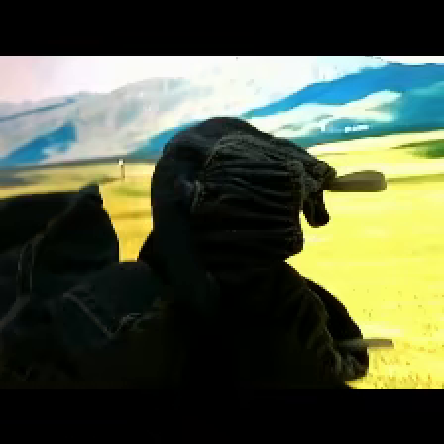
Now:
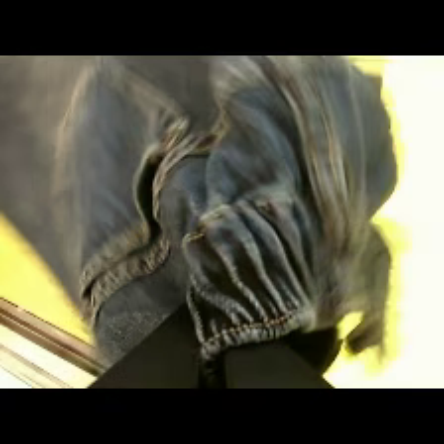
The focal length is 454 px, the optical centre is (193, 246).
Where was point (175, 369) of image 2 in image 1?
on the gripper
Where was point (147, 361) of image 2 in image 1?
on the gripper
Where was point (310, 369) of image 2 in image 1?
on the gripper
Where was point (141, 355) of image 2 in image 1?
on the gripper
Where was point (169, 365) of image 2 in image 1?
on the gripper
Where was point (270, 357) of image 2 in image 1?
on the gripper
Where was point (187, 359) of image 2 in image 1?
on the gripper
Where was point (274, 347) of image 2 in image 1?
on the gripper
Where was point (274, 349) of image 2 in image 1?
on the gripper
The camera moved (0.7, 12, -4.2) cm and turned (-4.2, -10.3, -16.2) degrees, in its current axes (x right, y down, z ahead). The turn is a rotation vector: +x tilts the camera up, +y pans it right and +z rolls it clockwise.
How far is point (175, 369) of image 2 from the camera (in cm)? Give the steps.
Match in image 1: it moves with the camera, so can't triangulate
Estimated depth ≈ 10.8 cm
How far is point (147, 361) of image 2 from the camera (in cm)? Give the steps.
Match in image 1: it moves with the camera, so can't triangulate
Estimated depth ≈ 11.1 cm
